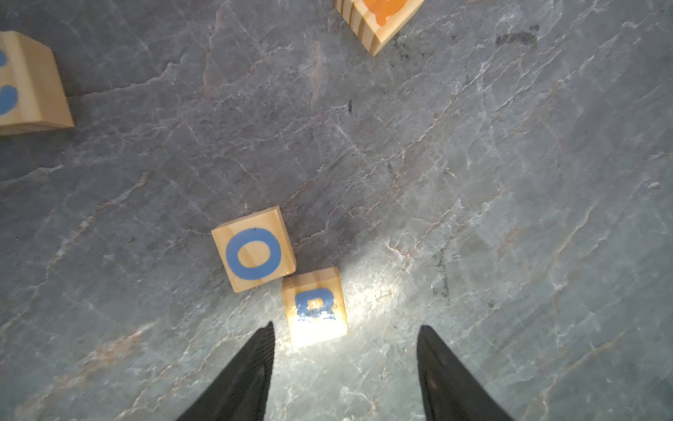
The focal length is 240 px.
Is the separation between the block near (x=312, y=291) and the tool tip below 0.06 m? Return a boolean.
True
